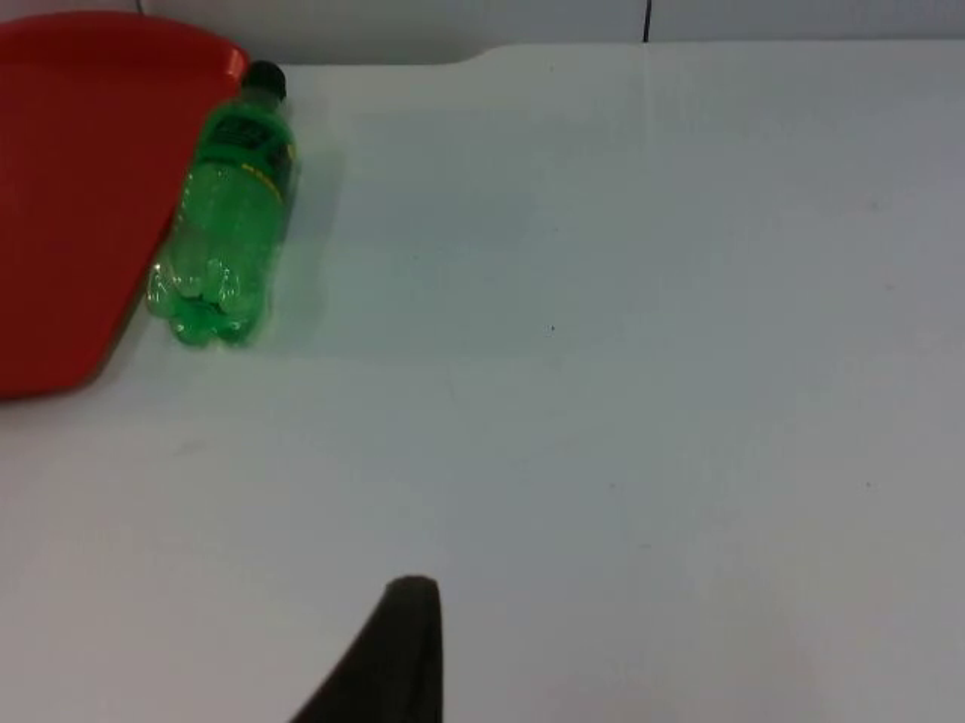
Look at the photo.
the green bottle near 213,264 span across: 63 mm.
